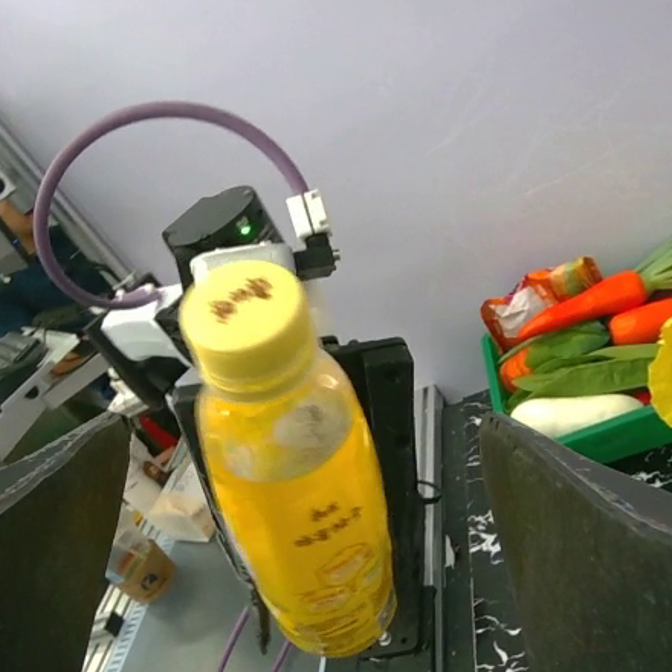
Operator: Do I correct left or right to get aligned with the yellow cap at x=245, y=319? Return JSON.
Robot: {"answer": "left"}
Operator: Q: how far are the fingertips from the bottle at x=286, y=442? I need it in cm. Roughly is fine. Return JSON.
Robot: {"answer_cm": 1}
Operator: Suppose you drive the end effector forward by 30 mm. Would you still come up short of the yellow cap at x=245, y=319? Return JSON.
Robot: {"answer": false}
